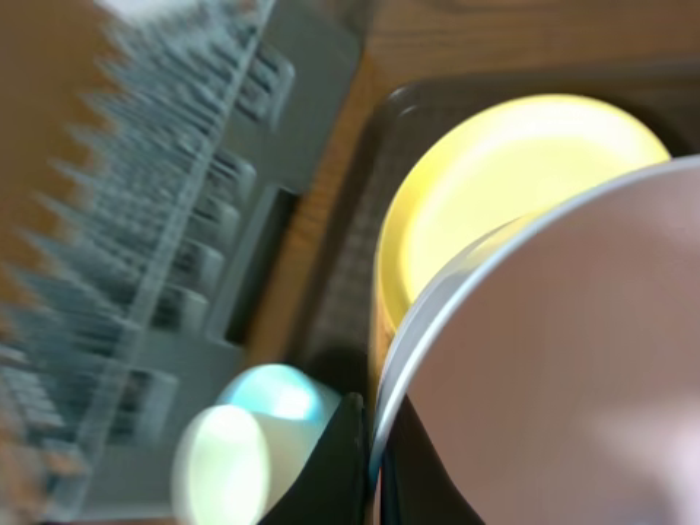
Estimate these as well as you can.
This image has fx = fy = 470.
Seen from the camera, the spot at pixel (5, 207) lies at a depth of 75cm.
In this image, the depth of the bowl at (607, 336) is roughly 11cm.
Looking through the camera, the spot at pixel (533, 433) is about 12cm away.
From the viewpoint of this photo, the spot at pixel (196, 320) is 40cm away.
